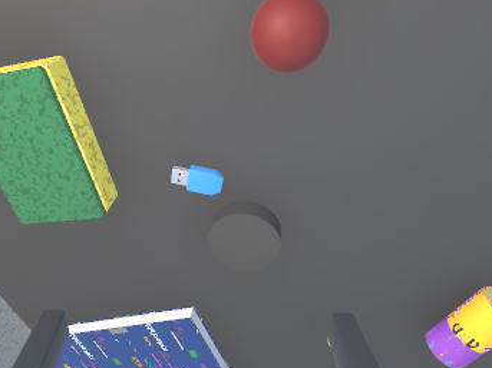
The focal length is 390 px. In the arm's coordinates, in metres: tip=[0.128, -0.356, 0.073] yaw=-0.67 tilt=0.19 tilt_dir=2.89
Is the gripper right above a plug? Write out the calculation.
Plug: pixel (198, 179)
Where the gripper would land: (239, 149)
Gap right in the picture ≈ -0.026 m
Gap up in the picture ≈ -0.022 m
Picture right, in the arm's axes = (cos(yaw), sin(yaw)) = (cos(-0.67), sin(-0.67)) = (0.784, -0.621)
Picture up, in the arm's axes = (-sin(yaw), cos(yaw)) = (0.621, 0.784)
Move = gap right × picture right + gap up × picture up = -0.026 × (0.784, -0.621) + (-0.022) × (0.621, 0.784) = (-0.034, -0.001) m
Target = tip + move = (0.128, -0.356) + (-0.034, -0.001) = (0.094, -0.357) m
Distance to move = √((-0.034)² + (-0.001)²) = 0.034 m
Lined up (within 0.02 m)? 0.034 ≥ 0.02, so no
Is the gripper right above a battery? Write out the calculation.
Battery: pixel (475, 328)
Where the gripper would land: (239, 149)
Gap right in the picture ≈ 0.179 m
Gap up in the picture ≈ -0.110 m
Picture right, in the arm's axes = (cos(yaw), sin(yaw)) = (cos(-0.67), sin(-0.67)) = (0.784, -0.621)
Picture up, in the arm's axes = (-sin(yaw), cos(yaw)) = (0.621, 0.784)
Move = gap right × picture right + gap up × picture up = 0.179 × (0.784, -0.621) + (-0.110) × (0.621, 0.784) = (0.072, -0.197) m
Target = tip + move = (0.128, -0.356) + (0.072, -0.197) = (0.200, -0.553) m
Distance to move = √(0.072² + (-0.197)²) = 0.210 m
Lined up (within 0.02 m)? 0.210 ≥ 0.02, so no
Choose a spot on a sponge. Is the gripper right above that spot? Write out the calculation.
Sponge: pixel (36, 141)
Where the gripper would land: (239, 149)
Gap right in the picture ≈ -0.127 m
Gap up in the picture ≈ 0.007 m
Picture right, in the arm's axes = (cos(yaw), sin(yaw)) = (cos(-0.67), sin(-0.67)) = (0.784, -0.621)
Picture up, in the arm's axes = (-sin(yaw), cos(yaw)) = (0.621, 0.784)
Move = gap right × picture right + gap up × picture up = -0.127 × (0.784, -0.621) + 0.007 × (0.621, 0.784) = (-0.095, 0.084) m
Target = tip + move = (0.128, -0.356) + (-0.095, 0.084) = (0.033, -0.272) m
Distance to move = √((-0.095)² + 0.084²) = 0.127 m
Lined up (within 0.02 m)? 0.127 ≥ 0.02, so no
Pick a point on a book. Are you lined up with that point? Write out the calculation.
Book: pixel (147, 361)
Where the gripper would land: (239, 149)
Gap right in the picture ≈ -0.077 m
Gap up in the picture ≈ -0.238 m
Picture right, in the arm's axes = (cos(yaw), sin(yaw)) = (cos(-0.67), sin(-0.67)) = (0.784, -0.621)
Picture up, in the arm's axes = (-sin(yaw), cos(yaw)) = (0.621, 0.784)
Move = gap right × picture right + gap up × picture up = -0.077 × (0.784, -0.621) + (-0.238) × (0.621, 0.784) = (-0.208, -0.139) m
Target = tip + move = (0.128, -0.356) + (-0.208, -0.139) = (-0.080, -0.495) m
Distance to move = √((-0.208)² + (-0.139)²) = 0.250 m
Lined up (within 0.02 m)? 0.250 ≥ 0.02, so no
